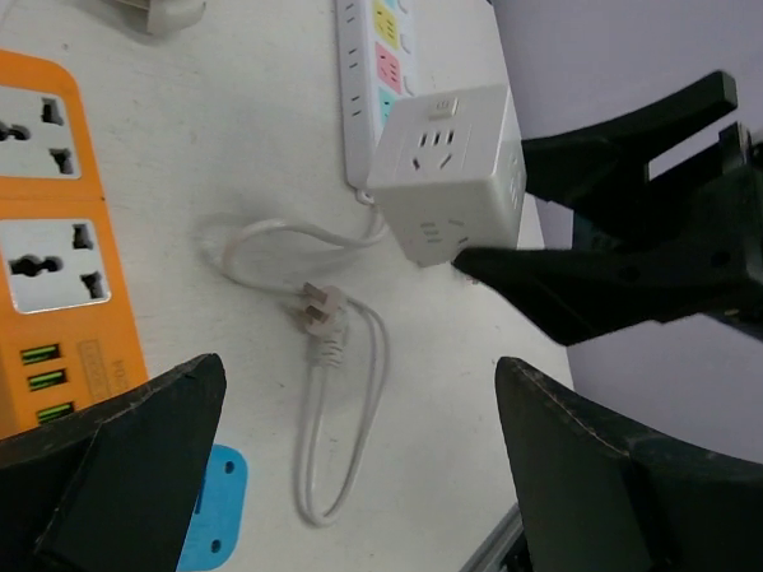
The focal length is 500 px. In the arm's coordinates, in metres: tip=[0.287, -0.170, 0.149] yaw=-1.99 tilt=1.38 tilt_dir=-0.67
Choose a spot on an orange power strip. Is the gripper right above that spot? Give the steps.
Orange power strip: at (60, 350)
Where the gripper would land: (127, 412)
Gap right in the image: about -0.044 m
Gap up in the image: about 0.013 m
Image right, in the arm's axes = (cos(yaw), sin(yaw)) = (cos(-1.99), sin(-1.99)) = (-0.407, -0.913)
Image up, in the arm's axes = (-sin(yaw), cos(yaw)) = (0.913, -0.407)
Move = gap right * image right + gap up * image up = -0.044 * (-0.407, -0.913) + 0.013 * (0.913, -0.407) = (0.030, 0.035) m
New position = tip + move = (0.287, -0.170) + (0.030, 0.035) = (0.317, -0.135) m
Distance to move = sqrt(0.030^2 + 0.035^2) = 0.046 m
Lined up (within 0.02 m)? 0.046 >= 0.02, so no
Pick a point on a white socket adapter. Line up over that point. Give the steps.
White socket adapter: at (449, 175)
Where the gripper would land: (127, 412)
Gap right in the image: about 0.047 m
Gap up in the image: about 0.093 m
Image right, in the arm's axes = (cos(yaw), sin(yaw)) = (cos(-1.99), sin(-1.99)) = (-0.407, -0.913)
Image up, in the arm's axes = (-sin(yaw), cos(yaw)) = (0.913, -0.407)
Move = gap right * image right + gap up * image up = 0.047 * (-0.407, -0.913) + 0.093 * (0.913, -0.407) = (0.066, -0.081) m
New position = tip + move = (0.287, -0.170) + (0.066, -0.081) = (0.353, -0.251) m
Distance to move = sqrt(0.066^2 + (-0.081)^2) = 0.104 m
Already lined up (within 0.02 m)? 0.104 >= 0.02, so no
